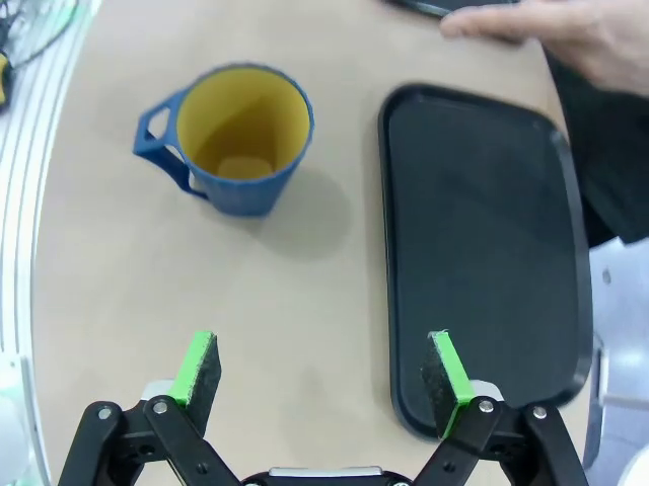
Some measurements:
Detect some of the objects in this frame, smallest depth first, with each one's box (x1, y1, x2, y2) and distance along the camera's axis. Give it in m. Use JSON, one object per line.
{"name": "blue mug", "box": [133, 64, 314, 217], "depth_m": 0.272}
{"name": "black tray", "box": [378, 85, 592, 436], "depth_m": 0.342}

